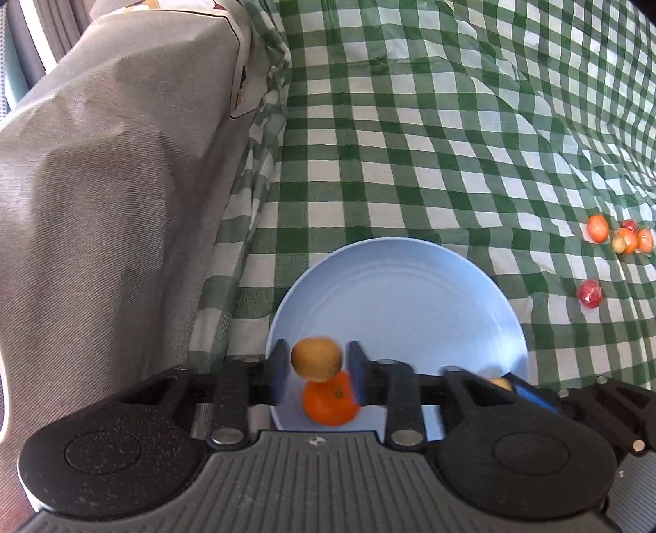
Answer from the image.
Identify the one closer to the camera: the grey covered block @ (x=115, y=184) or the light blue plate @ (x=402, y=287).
the grey covered block
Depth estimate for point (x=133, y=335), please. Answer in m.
roughly 0.146 m
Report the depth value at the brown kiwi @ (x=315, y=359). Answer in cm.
roughly 13.1 cm
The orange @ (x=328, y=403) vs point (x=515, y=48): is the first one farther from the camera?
no
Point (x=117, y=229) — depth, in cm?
roughly 14.4 cm
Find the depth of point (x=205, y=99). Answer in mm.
roughly 232 mm
